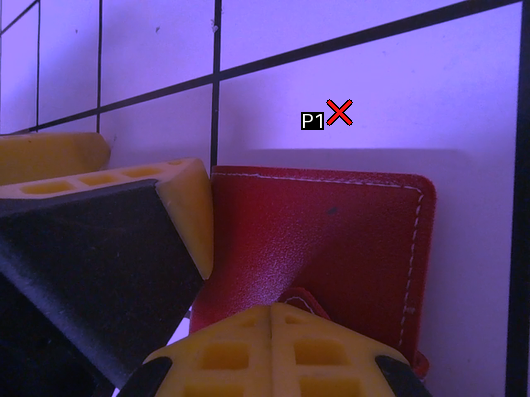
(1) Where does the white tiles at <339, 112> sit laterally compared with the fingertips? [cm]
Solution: 1.9 to the right
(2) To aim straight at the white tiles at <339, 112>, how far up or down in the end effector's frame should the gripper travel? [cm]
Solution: 5.4 up
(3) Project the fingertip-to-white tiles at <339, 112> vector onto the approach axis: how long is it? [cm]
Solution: 2.8
